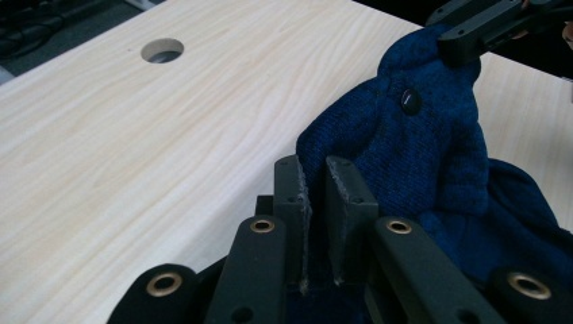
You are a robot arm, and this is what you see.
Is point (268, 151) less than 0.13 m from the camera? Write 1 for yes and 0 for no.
0
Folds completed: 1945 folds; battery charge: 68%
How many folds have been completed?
1945 folds
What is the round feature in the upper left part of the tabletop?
It is a round hole cut into the tabletop.
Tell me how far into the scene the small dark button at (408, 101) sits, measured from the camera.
Looks like 0.147 m.
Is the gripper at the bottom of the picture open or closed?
Slightly open
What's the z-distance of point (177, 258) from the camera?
I'd estimate 0.213 m.
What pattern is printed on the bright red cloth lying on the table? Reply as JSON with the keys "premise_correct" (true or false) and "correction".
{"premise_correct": false, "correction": "The cloth is dark blue, not bright red."}
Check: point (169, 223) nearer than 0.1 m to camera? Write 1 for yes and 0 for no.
0
